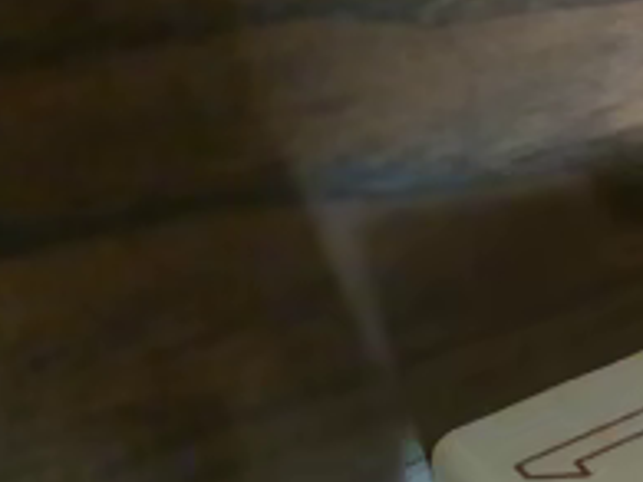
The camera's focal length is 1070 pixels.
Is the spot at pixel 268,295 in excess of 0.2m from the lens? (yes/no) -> no
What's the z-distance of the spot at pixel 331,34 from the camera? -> 0.093m
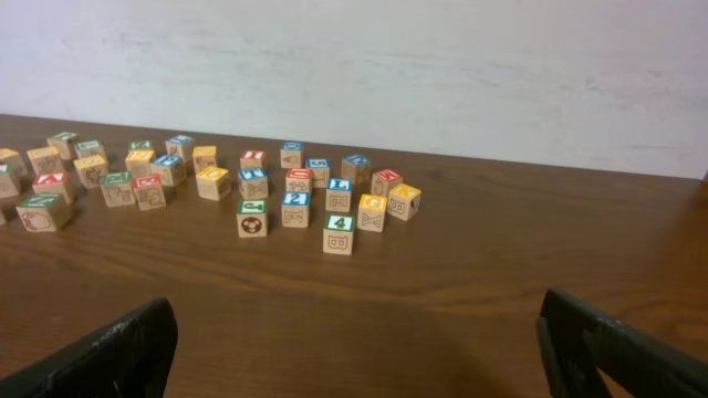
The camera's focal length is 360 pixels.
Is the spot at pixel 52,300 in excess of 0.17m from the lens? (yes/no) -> yes
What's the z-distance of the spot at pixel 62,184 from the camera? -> 0.406m
